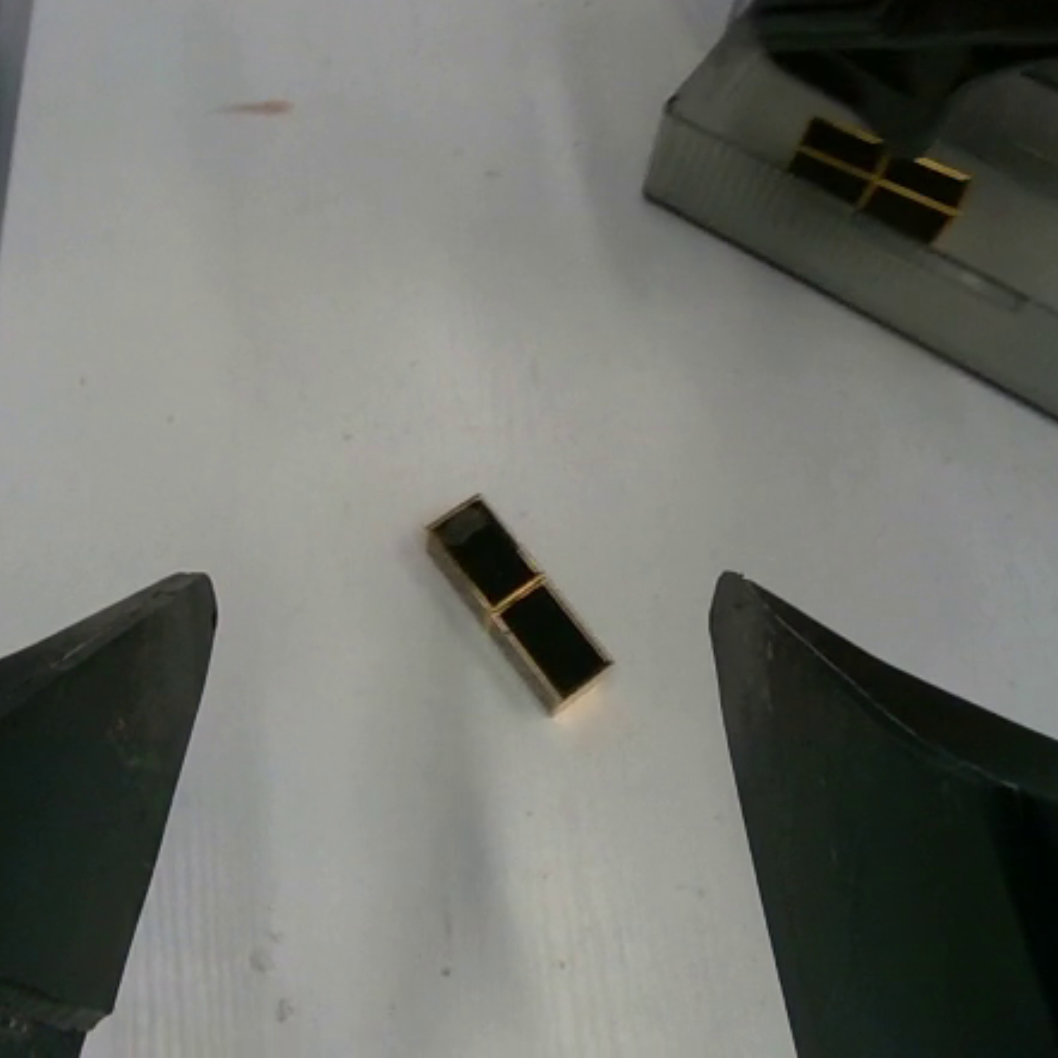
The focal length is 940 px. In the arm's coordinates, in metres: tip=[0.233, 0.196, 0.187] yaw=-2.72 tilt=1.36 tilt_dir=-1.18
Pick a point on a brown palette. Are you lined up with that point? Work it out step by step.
Brown palette: at (475, 549)
Spot straight below the gripper: (412, 787)
Gap right in the picture ≈ 0.017 m
Gap up in the picture ≈ 0.075 m
Picture right, in the arm's axes = (cos(yaw), sin(yaw)) = (cos(-2.72), sin(-2.72)) = (-0.912, -0.409)
Picture up, in the arm's axes = (-sin(yaw), cos(yaw)) = (0.409, -0.912)
Move = gap right × picture right + gap up × picture up = 0.017 × (-0.912, -0.409) + 0.075 × (0.409, -0.912) = (0.015, -0.075) m
Target = tip + move = (0.233, 0.196) + (0.015, -0.075) = (0.248, 0.121) m
Distance to move = √(0.015² + (-0.075)²) = 0.076 m
Lined up (within 0.02 m)? 0.076 ≥ 0.02, so no
